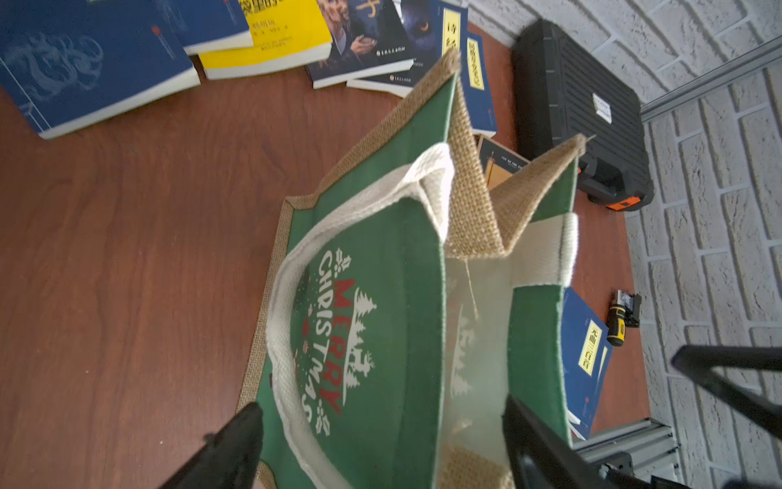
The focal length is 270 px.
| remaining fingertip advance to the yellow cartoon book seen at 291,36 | 31 centimetres |
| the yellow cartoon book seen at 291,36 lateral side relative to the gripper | left |
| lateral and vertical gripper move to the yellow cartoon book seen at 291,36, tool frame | left: 10 centimetres, up: 15 centimetres |
